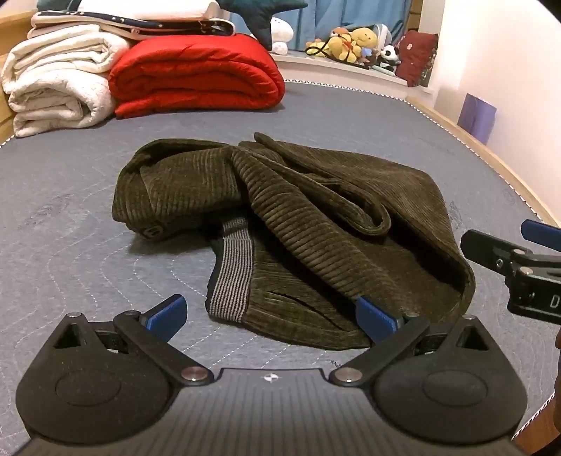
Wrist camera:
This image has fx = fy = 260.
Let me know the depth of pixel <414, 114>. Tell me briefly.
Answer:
Seen from the camera, pixel <414, 114> lies at a depth of 105.4 centimeters.
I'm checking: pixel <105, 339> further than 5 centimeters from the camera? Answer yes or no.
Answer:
Yes
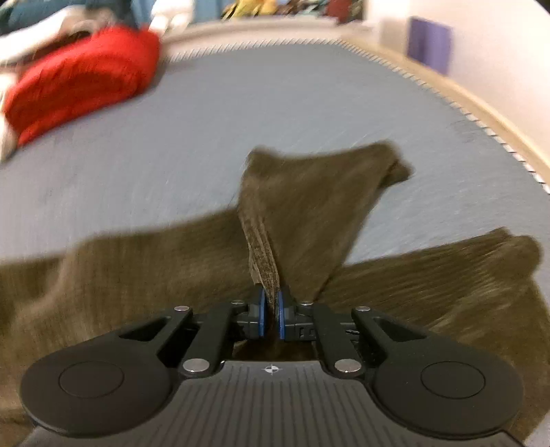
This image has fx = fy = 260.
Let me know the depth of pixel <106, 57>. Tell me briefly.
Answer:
Seen from the camera, pixel <106, 57> lies at a depth of 48.9 centimeters.
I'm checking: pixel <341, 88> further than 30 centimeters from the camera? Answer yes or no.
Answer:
Yes
